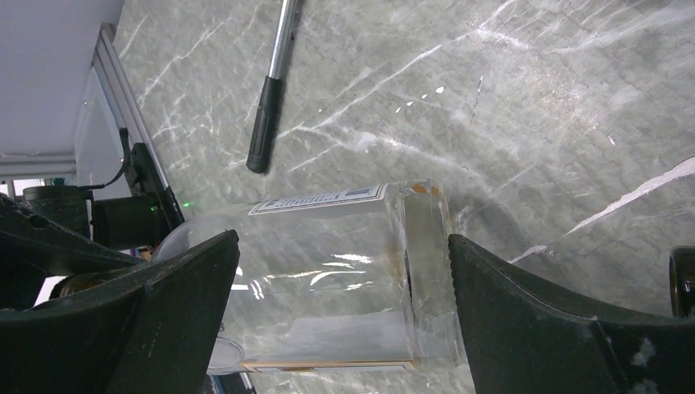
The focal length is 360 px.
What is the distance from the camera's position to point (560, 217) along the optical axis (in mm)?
173

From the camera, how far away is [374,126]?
236 millimetres

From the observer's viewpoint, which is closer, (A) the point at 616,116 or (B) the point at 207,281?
(B) the point at 207,281

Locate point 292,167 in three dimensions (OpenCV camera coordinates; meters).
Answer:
(-0.050, -0.023, 0.290)

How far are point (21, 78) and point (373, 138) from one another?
58.0cm

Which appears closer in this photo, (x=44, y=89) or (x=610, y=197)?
(x=610, y=197)

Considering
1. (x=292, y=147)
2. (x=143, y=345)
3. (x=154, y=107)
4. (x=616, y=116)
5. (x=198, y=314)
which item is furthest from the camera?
(x=154, y=107)

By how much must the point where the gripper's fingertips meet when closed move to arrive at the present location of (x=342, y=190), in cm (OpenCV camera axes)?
(-0.3, -2.2, 10.9)

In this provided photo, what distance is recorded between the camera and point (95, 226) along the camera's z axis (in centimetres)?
38.0

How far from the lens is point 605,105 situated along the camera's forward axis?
0.516ft

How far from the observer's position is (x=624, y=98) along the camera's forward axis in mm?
153

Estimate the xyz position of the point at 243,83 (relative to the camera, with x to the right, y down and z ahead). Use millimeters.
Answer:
(-99, -100, 319)

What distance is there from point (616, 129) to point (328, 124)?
0.173 metres

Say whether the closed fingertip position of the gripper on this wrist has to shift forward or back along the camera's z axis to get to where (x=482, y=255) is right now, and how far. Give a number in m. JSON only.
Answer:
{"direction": "back", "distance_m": 0.039}

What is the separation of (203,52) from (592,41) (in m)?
0.333

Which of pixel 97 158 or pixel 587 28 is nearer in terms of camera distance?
pixel 587 28

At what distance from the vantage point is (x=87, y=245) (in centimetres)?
21.7

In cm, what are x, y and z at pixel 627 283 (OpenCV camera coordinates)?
(12.4, 4.0, 15.9)

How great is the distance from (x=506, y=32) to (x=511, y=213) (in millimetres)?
93

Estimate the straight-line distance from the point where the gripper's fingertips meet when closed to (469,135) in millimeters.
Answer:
99

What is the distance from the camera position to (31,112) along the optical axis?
565 mm

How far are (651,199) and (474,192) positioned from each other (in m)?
0.077

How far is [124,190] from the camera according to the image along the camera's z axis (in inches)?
20.00

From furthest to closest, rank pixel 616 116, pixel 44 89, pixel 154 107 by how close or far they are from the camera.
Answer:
pixel 44 89 > pixel 154 107 > pixel 616 116

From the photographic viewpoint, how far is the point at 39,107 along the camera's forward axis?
565 mm

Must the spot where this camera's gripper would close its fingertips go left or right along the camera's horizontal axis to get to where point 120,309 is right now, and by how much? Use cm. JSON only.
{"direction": "left", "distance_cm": 4.5}
